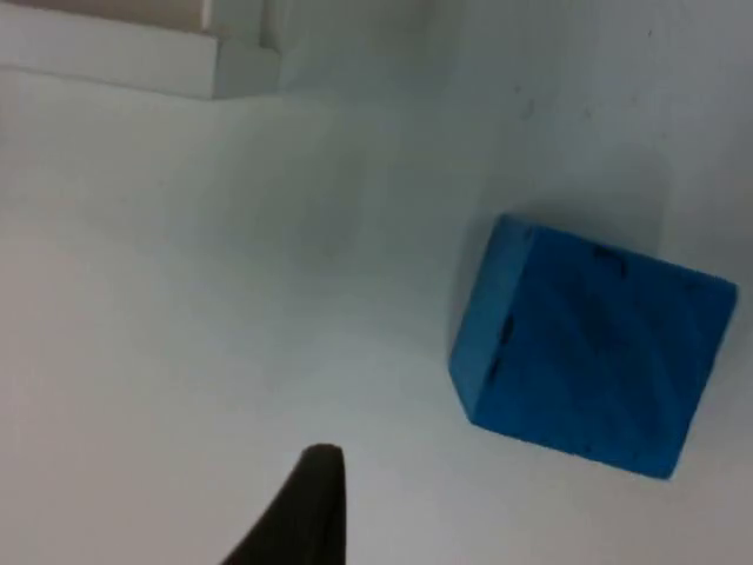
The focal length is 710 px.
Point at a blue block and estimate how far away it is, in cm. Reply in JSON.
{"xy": [586, 346], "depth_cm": 16.3}
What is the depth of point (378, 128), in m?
0.20
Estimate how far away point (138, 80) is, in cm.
13.0
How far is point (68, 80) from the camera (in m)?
0.20
